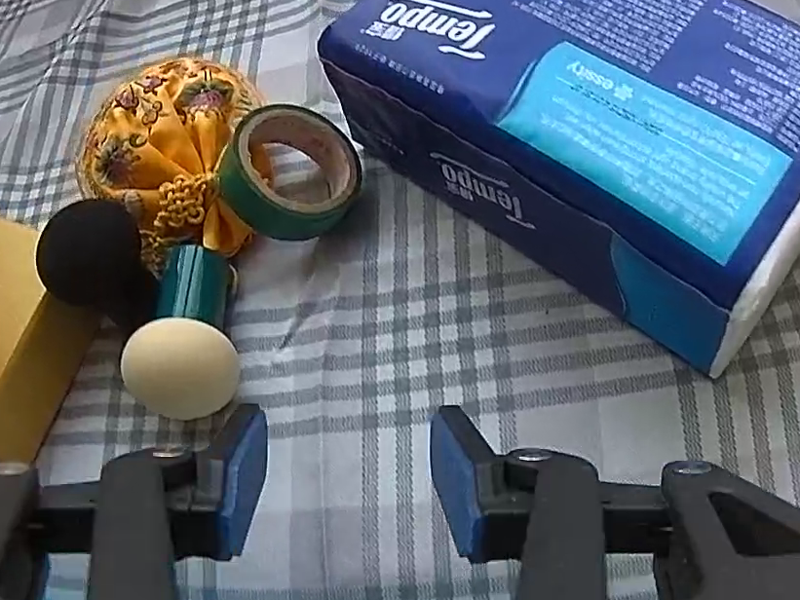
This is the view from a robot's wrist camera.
Operator: Rotate the picture so its left edge becomes the top. Is the green tape roll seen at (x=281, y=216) now below or above the tissue pack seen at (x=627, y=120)?
Robot: above
Operator: If the arm's fingers were set just wide enough for the green tape roll, would they be too narrow for the tissue pack?
Robot: yes
Operator: Using only one horizontal arrow key, which one, right or left, walks a crosshair from the tissue pack onto the green tape roll?
Robot: left
Operator: If each were laid down on its own shelf, which would need the shorter shelf, the tissue pack or the green tape roll?
Robot: the green tape roll
